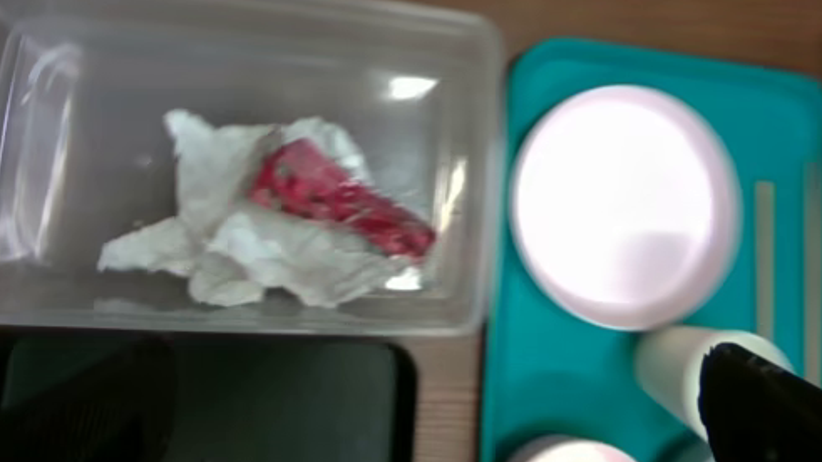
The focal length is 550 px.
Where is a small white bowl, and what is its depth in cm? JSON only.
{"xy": [626, 184], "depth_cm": 43.6}
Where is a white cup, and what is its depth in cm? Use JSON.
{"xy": [673, 347], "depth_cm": 37.8}
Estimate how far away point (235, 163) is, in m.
0.35
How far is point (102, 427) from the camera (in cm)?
7.4
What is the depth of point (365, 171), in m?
0.40
